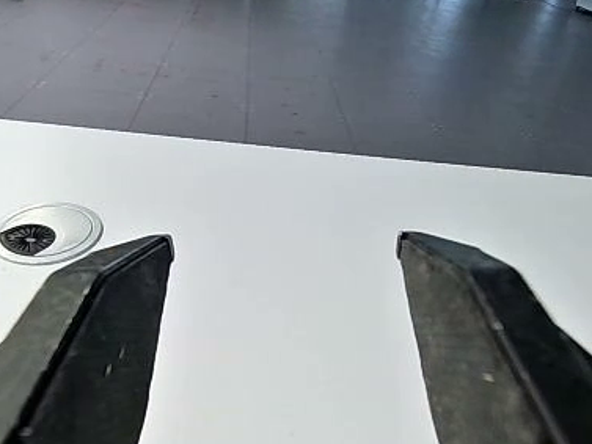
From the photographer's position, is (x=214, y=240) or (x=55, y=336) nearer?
(x=55, y=336)

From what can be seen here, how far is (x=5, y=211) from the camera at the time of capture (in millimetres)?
293

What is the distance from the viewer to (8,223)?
28.4cm

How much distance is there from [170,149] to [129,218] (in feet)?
0.31

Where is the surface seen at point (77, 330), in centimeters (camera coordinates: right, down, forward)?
(-2.9, 1.4, 6.2)

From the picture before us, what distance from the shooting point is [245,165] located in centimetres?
38.0

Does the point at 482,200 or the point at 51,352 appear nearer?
the point at 51,352

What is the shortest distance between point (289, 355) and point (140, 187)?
17.1cm

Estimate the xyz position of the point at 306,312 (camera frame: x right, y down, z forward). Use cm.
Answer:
(0.6, 5.0, 26.3)

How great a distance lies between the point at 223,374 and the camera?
22.3 centimetres

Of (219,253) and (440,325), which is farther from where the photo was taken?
(219,253)

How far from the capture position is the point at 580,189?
43.9 cm

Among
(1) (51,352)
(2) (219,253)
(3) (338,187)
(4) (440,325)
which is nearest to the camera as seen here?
(1) (51,352)

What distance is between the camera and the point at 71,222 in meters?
0.29

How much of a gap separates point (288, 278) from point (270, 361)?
61mm

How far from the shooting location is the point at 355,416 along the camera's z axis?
0.21 meters

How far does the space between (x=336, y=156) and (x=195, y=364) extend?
244mm

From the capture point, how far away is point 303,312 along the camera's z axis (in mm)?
262

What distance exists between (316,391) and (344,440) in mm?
25

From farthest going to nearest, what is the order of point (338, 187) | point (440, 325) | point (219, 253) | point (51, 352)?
point (338, 187) → point (219, 253) → point (440, 325) → point (51, 352)

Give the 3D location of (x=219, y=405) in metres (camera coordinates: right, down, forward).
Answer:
(-0.034, 0.081, 0.210)

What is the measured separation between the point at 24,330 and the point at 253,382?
0.563 feet

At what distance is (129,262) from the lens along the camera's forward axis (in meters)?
0.08
